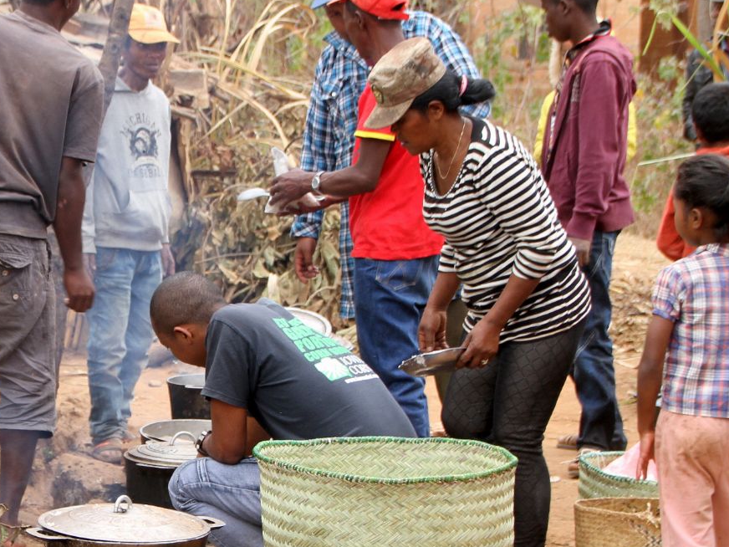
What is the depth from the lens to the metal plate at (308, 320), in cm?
462.1
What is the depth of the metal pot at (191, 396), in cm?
507.4
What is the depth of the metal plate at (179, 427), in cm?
463.7
